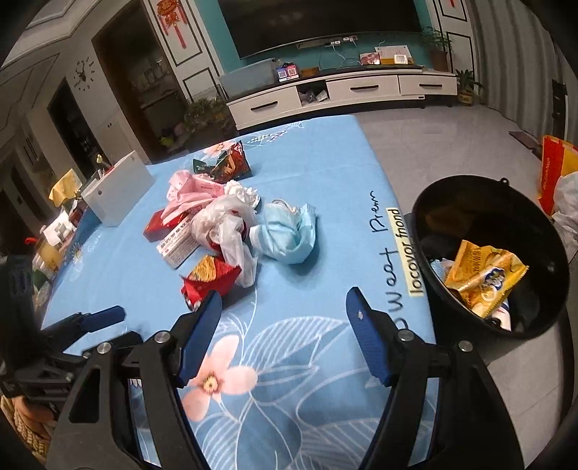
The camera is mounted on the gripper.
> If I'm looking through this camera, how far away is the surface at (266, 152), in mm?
421 millimetres
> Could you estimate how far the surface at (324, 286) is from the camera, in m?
0.191 metres
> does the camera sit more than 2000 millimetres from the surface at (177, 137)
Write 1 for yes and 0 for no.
1
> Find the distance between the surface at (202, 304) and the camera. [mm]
98 millimetres
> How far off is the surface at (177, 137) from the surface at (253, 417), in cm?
375.8 centimetres
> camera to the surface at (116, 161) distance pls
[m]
2.360 metres
